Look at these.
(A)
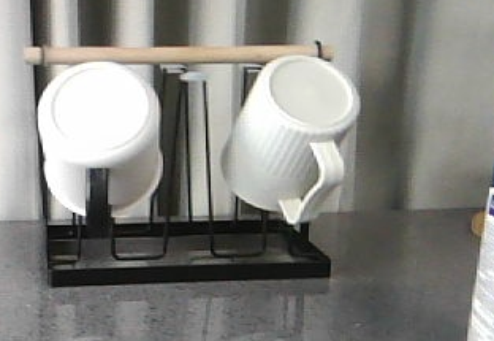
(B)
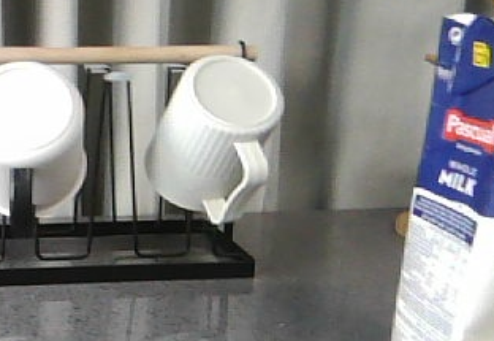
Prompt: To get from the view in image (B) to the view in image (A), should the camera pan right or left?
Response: left

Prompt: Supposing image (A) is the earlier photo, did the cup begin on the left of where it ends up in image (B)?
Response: no

